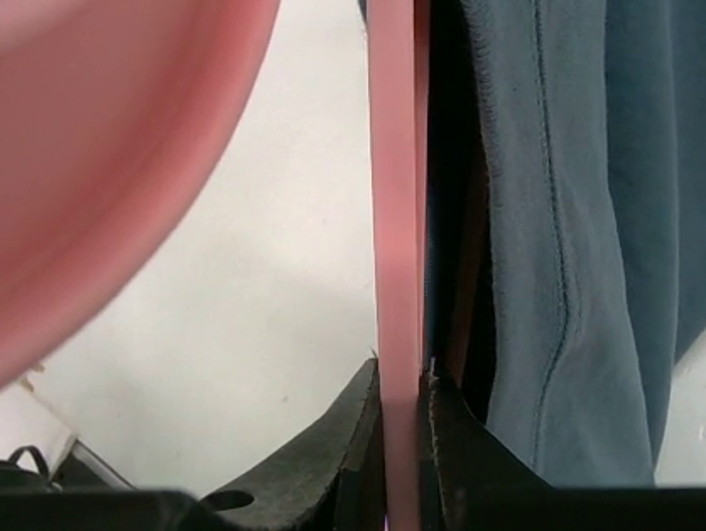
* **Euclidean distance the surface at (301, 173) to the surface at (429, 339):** 45 cm
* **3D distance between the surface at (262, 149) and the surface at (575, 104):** 50 cm
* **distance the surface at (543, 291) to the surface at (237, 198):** 49 cm
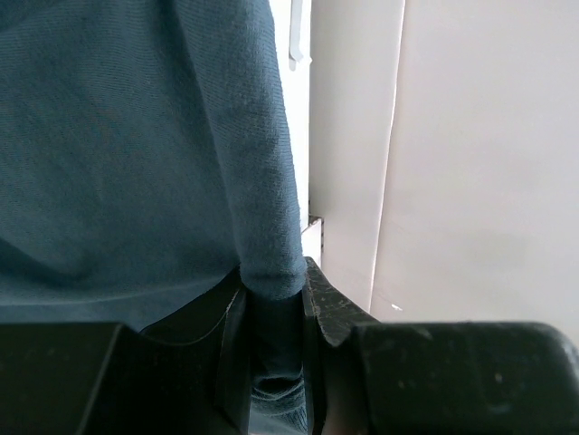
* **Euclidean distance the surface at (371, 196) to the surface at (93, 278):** 63 cm
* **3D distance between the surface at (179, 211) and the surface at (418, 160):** 60 cm
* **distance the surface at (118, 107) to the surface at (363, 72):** 60 cm
